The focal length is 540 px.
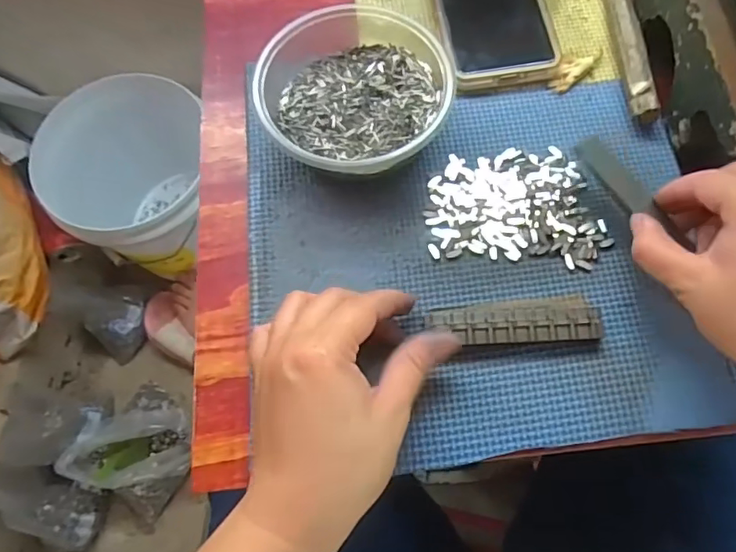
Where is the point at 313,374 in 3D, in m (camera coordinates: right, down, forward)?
(-0.023, 0.043, 0.237)

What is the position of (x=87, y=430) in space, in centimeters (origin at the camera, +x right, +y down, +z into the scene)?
(-44.2, 24.7, 90.4)

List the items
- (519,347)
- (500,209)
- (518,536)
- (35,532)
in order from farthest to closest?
(35,532), (518,536), (500,209), (519,347)

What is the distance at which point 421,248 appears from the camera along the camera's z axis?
0.326m

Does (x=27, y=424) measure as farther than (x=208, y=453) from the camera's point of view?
Yes

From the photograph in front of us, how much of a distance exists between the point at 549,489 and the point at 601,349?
0.211m

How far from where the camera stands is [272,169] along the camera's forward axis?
14.03 inches

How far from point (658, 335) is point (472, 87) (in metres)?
0.199

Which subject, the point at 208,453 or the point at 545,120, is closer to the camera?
the point at 208,453

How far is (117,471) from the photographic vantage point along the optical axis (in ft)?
2.701

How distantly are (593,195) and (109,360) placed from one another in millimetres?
975

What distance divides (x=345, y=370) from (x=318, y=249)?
112 millimetres

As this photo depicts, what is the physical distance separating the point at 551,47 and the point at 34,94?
92.5 centimetres

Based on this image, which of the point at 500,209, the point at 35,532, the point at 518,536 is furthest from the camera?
the point at 35,532

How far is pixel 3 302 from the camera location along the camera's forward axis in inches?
31.64

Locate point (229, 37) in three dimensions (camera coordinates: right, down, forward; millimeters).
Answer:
(-98, -173, 412)

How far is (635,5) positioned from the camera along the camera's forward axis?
37.1 centimetres

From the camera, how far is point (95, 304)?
993 mm

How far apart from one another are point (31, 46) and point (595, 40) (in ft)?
2.865

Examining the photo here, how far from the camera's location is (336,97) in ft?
1.102

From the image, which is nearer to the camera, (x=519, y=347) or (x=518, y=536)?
(x=519, y=347)

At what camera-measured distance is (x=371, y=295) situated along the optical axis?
0.278 m

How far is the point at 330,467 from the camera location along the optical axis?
0.229m
